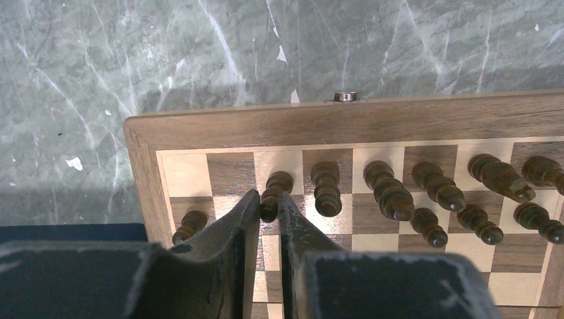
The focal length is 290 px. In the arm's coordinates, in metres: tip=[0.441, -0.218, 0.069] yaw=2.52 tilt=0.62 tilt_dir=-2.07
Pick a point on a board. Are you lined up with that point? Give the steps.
Board: pixel (206, 155)
Where the gripper would land if lowered straight down: (276, 174)
Gap right in the picture ≈ -0.045 m
Gap up in the picture ≈ 0.011 m
Picture right, in the arm's axes = (cos(yaw), sin(yaw)) = (cos(2.52), sin(2.52)) = (-0.813, 0.582)
Picture up, in the arm's axes = (-sin(yaw), cos(yaw)) = (-0.582, -0.813)
Move = gap right * picture right + gap up * picture up = -0.045 * (-0.813, 0.582) + 0.011 * (-0.582, -0.813) = (0.030, -0.035) m
Target = tip + move = (0.441, -0.218) + (0.030, -0.035) = (0.471, -0.253) m
Length of the move = sqrt(0.030^2 + (-0.035)^2) = 0.046 m
Lined up (within 0.02 m)? 0.046 >= 0.02, so no
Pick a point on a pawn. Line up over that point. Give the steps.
Pawn: pixel (531, 217)
Where the gripper would land if lowered straight down: (276, 174)
Gap right in the picture ≈ 0.152 m
Gap up in the picture ≈ -0.018 m
Picture right, in the arm's axes = (cos(yaw), sin(yaw)) = (cos(2.52), sin(2.52)) = (-0.813, 0.582)
Picture up, in the arm's axes = (-sin(yaw), cos(yaw)) = (-0.582, -0.813)
Move = gap right * picture right + gap up * picture up = 0.152 * (-0.813, 0.582) + (-0.018) * (-0.582, -0.813) = (-0.113, 0.103) m
Target = tip + move = (0.441, -0.218) + (-0.113, 0.103) = (0.328, -0.115) m
Length of the move = sqrt((-0.113)^2 + 0.103^2) = 0.153 m
Lined up to begin with (within 0.02 m)? 0.153 >= 0.02, so no
